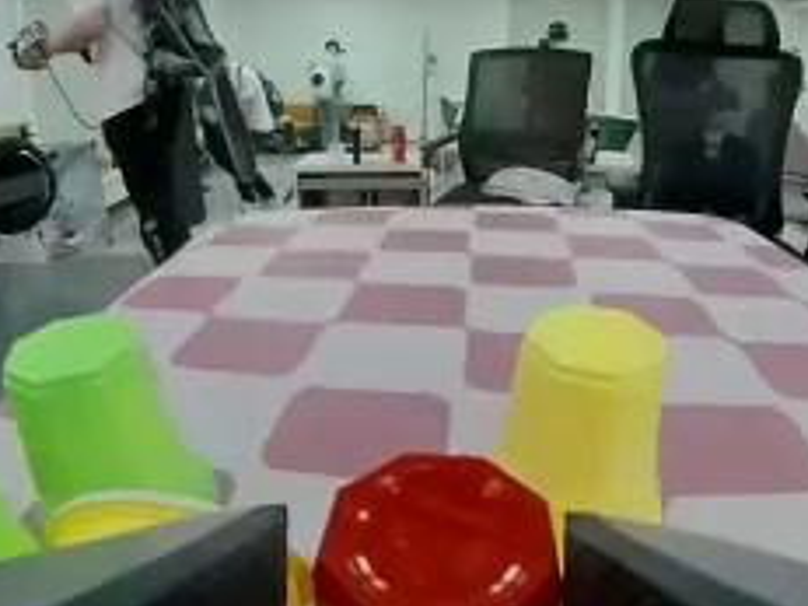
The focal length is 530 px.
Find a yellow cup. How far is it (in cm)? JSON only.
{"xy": [582, 443], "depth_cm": 15.5}
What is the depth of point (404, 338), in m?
0.32
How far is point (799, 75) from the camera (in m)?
1.34
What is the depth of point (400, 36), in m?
5.03
